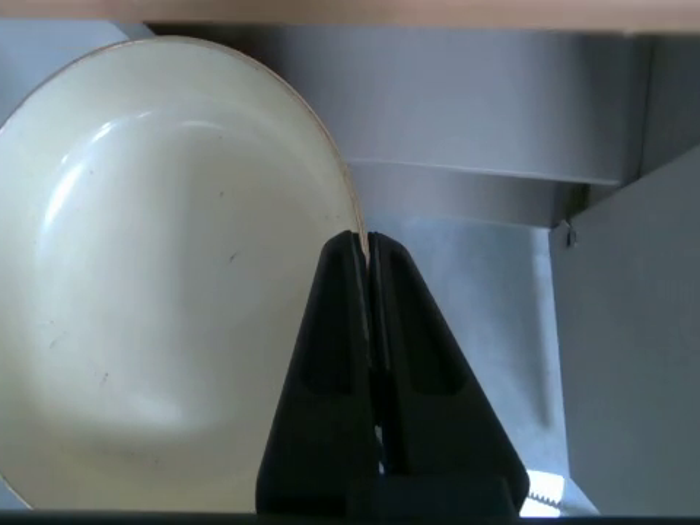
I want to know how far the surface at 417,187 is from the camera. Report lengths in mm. 859 millimeters.
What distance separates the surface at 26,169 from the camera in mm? 166 millimeters.
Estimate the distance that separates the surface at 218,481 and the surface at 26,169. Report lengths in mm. 129 millimeters.
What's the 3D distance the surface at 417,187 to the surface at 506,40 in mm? 319 millimeters.
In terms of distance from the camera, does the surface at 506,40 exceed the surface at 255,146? Yes.
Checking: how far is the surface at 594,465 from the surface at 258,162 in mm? 657 millimeters.
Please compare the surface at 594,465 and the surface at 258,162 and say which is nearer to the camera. The surface at 258,162.
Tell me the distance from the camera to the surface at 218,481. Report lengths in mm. 163 millimeters.
